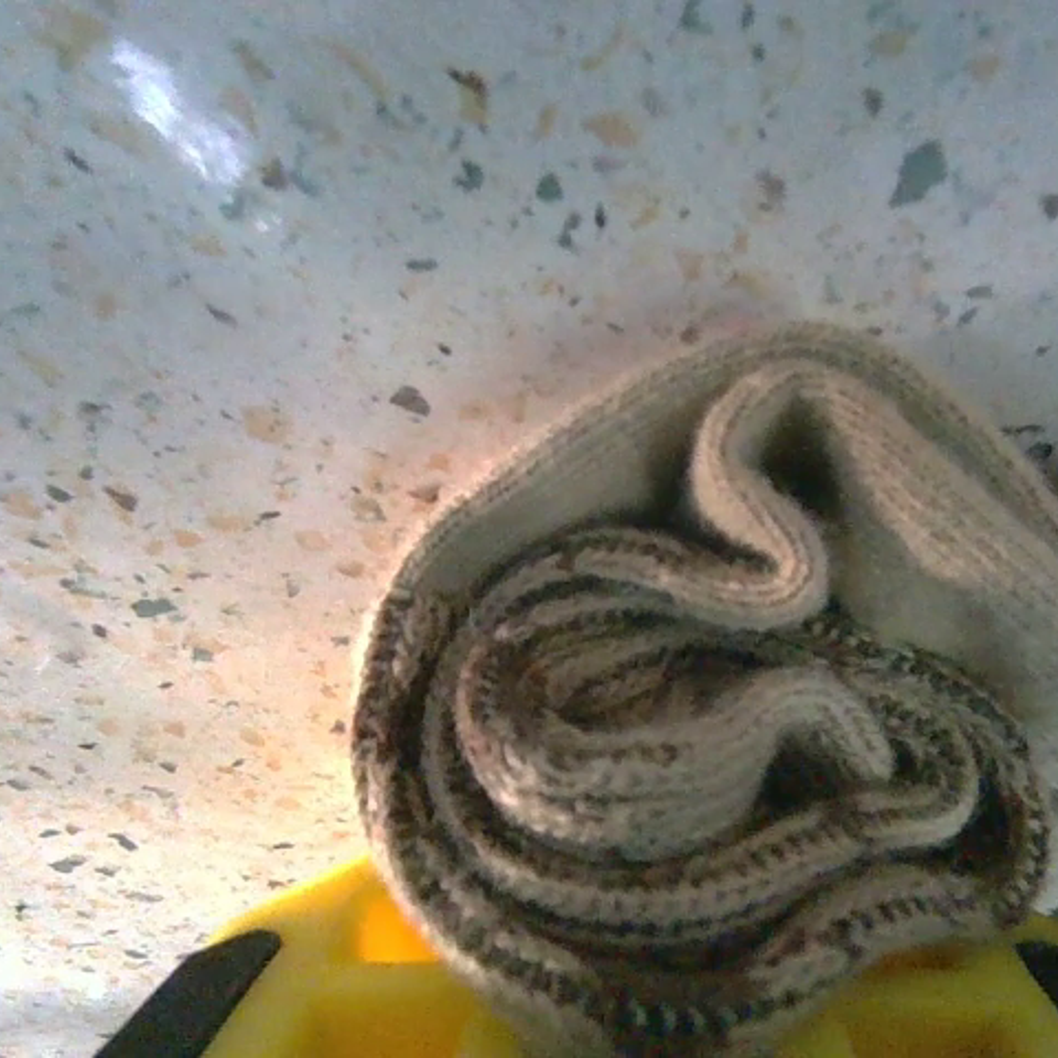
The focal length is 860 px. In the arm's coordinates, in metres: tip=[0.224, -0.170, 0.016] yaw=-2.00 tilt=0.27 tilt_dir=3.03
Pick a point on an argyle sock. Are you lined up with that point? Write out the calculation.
Argyle sock: pixel (699, 728)
Spot straight below the gripper: (637, 762)
Error right in the image ≈ 0.004 m
Error up in the image ≈ 0.035 m
Image right, in the arm's axes = (cos(yaw), sin(yaw)) = (cos(-2.00), sin(-2.00)) = (-0.416, -0.909)
Image up, in the arm's axes = (-sin(yaw), cos(yaw)) = (0.909, -0.416)
Move = error right × image right + error up × image up = 0.004 × (-0.416, -0.909) + 0.035 × (0.909, -0.416) = (0.030, -0.018) m
Target = tip + move = (0.224, -0.170) + (0.030, -0.018) = (0.254, -0.188) m
Length of the move = √(0.030² + (-0.018)²) = 0.035 m
Lined up (within 0.02 m)? 0.035 ≥ 0.02, so no
